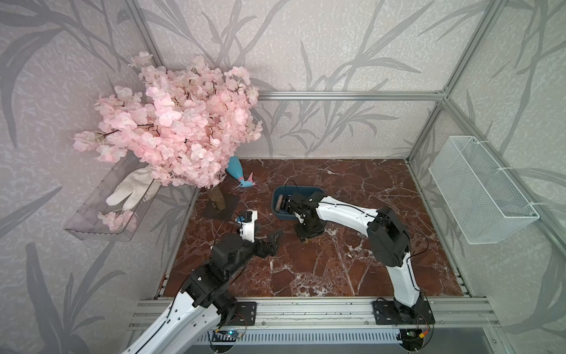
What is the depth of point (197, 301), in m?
0.49
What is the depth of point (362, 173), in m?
1.17
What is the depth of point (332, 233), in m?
0.95
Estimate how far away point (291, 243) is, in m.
0.92
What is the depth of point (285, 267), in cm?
85.8
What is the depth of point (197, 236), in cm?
94.4
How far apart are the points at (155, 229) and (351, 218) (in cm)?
77.8
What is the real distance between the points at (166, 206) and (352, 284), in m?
0.83
